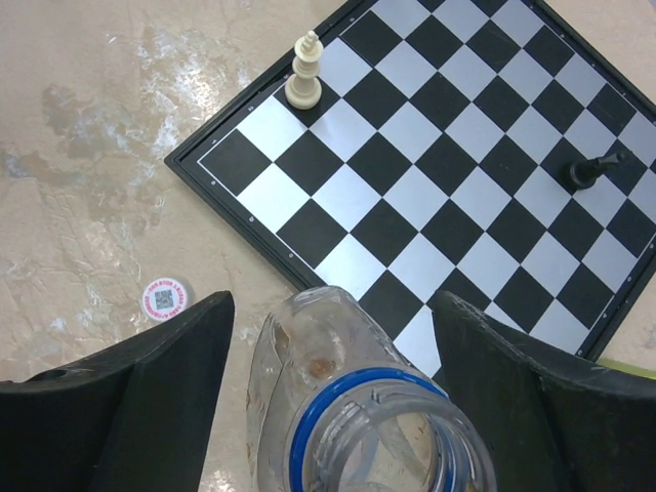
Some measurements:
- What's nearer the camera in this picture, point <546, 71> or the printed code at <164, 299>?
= printed code at <164, 299>
